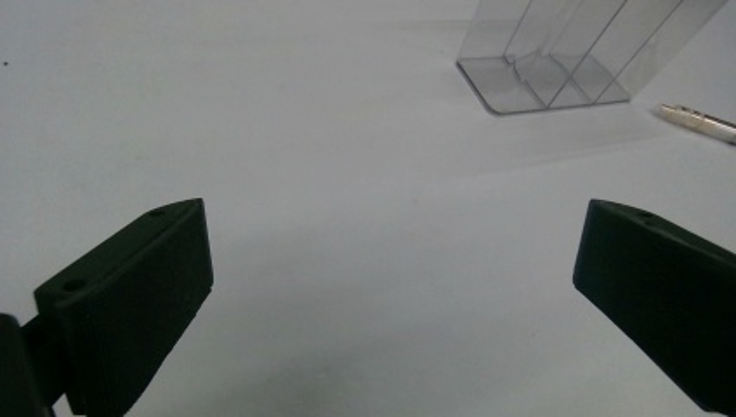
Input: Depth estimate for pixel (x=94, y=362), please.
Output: Roughly 2.2 inches
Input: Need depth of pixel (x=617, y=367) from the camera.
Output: Roughly 6.4 inches
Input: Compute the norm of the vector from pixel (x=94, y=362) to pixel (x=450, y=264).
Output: Roughly 5.7 inches
